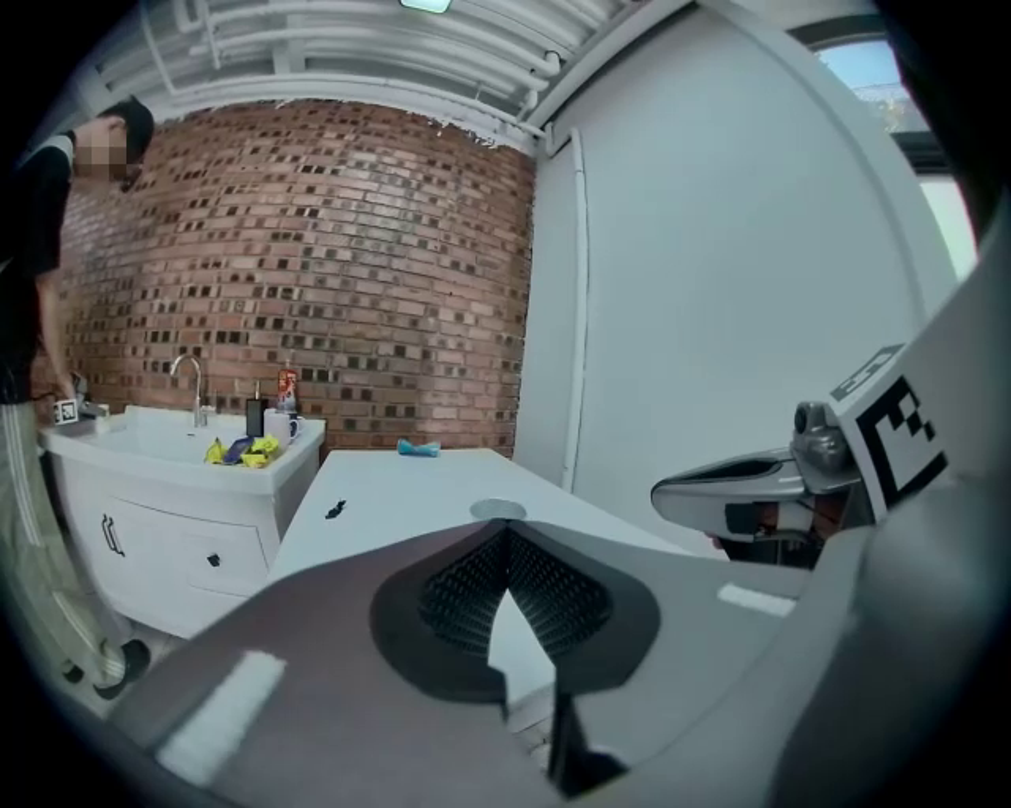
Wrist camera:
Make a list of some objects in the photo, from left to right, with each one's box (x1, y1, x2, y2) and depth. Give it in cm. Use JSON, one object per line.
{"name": "red bottle", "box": [276, 360, 297, 415], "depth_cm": 64.6}
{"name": "blue cloth", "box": [397, 439, 441, 458], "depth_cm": 74.6}

